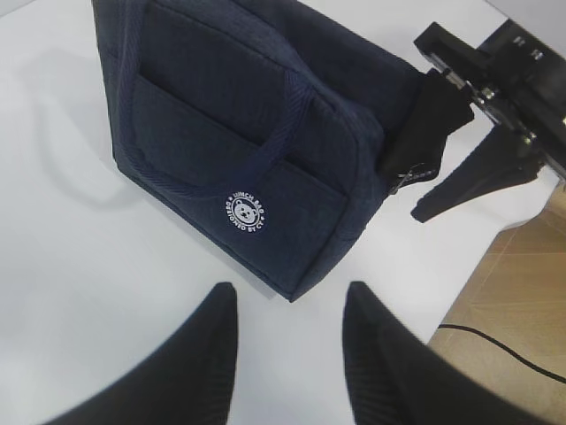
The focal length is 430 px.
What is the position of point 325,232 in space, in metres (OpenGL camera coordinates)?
(0.025, -0.020, -0.254)

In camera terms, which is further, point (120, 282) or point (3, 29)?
point (3, 29)

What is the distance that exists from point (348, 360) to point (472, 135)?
447 millimetres

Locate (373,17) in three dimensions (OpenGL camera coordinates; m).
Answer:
(0.120, 0.238, -0.579)

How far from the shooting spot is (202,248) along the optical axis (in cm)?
38.6

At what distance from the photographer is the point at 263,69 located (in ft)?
0.699

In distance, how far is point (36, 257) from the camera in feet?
1.192

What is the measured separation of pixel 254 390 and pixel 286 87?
23.7 cm

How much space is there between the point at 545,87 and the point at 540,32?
19.45 inches

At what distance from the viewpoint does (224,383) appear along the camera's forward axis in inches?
3.92

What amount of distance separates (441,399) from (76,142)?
1.405 feet

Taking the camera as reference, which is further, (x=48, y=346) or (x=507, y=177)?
(x=48, y=346)

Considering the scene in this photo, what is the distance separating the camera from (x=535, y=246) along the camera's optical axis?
131.3 centimetres

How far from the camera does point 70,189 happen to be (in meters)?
0.397

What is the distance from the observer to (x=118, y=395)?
6.8 centimetres

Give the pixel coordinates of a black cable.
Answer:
(495, 342)

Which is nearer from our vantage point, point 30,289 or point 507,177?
point 507,177

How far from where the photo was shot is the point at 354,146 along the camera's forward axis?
0.686ft
